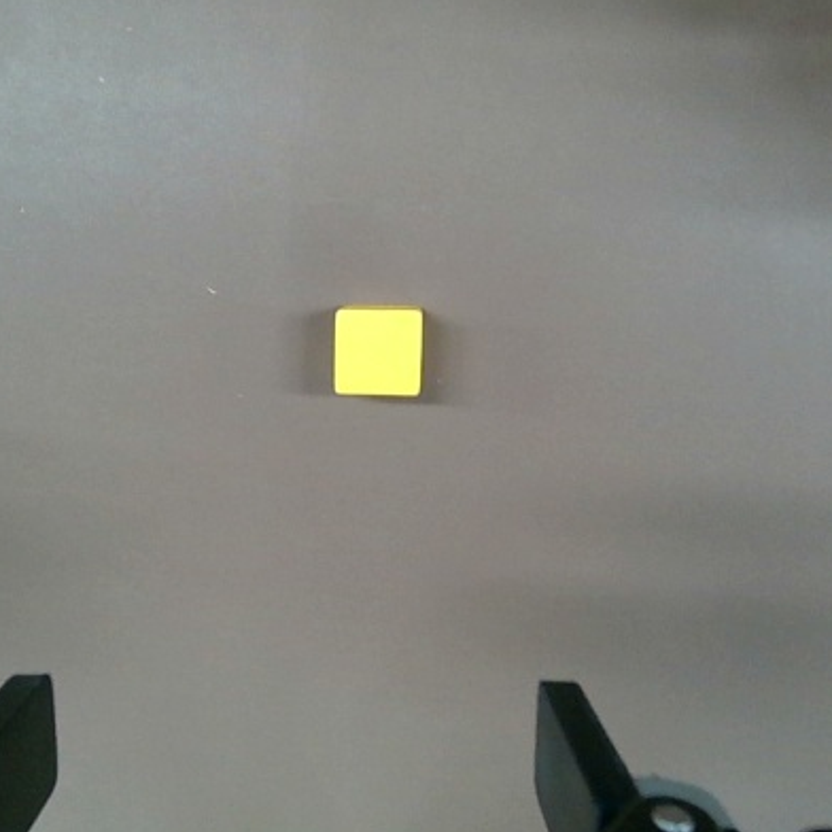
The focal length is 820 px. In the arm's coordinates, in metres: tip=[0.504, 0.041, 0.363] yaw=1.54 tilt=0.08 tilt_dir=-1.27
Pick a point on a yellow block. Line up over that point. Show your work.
Yellow block: pixel (378, 349)
Going straight down, the gripper lands at: (380, 413)
Error right in the picture ≈ 0.002 m
Error up in the picture ≈ 0.045 m
Picture right, in the arm's axes = (cos(yaw), sin(yaw)) = (cos(1.54), sin(1.54)) = (0.031, 1.000)
Picture up, in the arm's axes = (-sin(yaw), cos(yaw)) = (-1.000, 0.031)
Move = error right · picture right + error up · picture up = 0.002 · (0.031, 1.000) + 0.045 · (-1.000, 0.031) = (-0.045, 0.003) m
New position = tip + move = (0.504, 0.041) + (-0.045, 0.003) = (0.459, 0.044) m
Distance to move = √((-0.045)² + 0.003²) = 0.045 m
Already lined up (within 0.02 m)? 0.045 ≥ 0.02, so no
